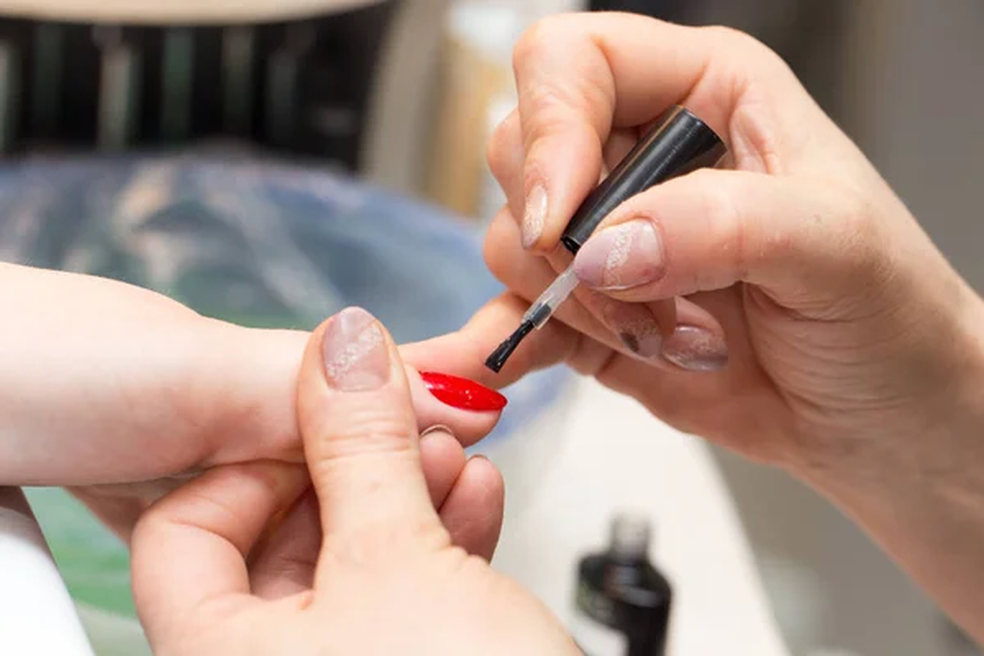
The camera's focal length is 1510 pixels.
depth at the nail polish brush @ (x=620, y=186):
28.0 cm.
